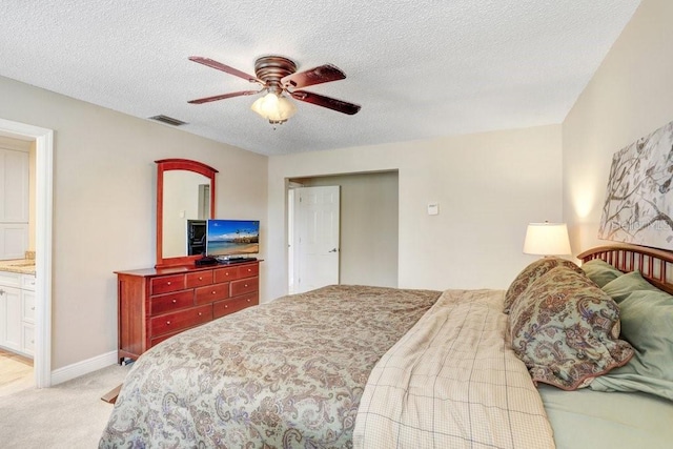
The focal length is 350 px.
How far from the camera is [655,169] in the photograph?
57.1 inches

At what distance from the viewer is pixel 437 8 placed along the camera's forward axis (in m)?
1.72

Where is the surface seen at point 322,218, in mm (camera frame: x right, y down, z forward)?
(-233, -104, 5734)

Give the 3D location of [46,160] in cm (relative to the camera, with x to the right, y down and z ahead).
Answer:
(-229, -51, 275)

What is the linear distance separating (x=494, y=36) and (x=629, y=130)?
867mm

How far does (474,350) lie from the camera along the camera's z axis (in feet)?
4.52

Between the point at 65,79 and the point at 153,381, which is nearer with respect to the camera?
the point at 153,381

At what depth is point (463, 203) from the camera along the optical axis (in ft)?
13.3

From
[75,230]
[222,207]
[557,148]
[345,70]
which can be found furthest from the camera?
[222,207]

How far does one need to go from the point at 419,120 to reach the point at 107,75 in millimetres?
2666

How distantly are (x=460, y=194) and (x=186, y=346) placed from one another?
11.2 ft

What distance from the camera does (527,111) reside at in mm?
3256

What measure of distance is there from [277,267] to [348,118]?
270 cm

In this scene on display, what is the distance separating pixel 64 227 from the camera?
288 cm

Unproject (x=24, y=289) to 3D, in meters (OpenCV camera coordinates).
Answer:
(-2.88, 0.60, 3.22)

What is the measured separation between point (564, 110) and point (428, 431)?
332 cm

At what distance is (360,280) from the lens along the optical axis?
223 inches

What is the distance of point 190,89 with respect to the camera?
8.96ft

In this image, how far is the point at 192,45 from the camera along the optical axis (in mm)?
2064

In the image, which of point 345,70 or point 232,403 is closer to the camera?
point 232,403

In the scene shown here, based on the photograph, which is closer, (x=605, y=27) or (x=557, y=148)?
(x=605, y=27)

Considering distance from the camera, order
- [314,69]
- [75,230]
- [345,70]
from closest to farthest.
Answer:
[314,69]
[345,70]
[75,230]

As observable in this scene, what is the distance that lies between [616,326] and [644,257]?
30.2 inches
